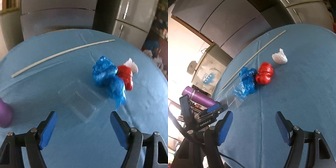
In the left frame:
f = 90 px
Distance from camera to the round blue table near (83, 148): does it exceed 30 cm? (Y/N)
N
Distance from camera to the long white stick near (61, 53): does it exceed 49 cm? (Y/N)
N
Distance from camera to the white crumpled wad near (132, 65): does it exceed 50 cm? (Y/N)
N
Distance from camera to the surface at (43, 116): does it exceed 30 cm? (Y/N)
N
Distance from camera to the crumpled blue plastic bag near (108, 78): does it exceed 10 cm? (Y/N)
Y
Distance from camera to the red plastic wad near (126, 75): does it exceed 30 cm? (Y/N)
N
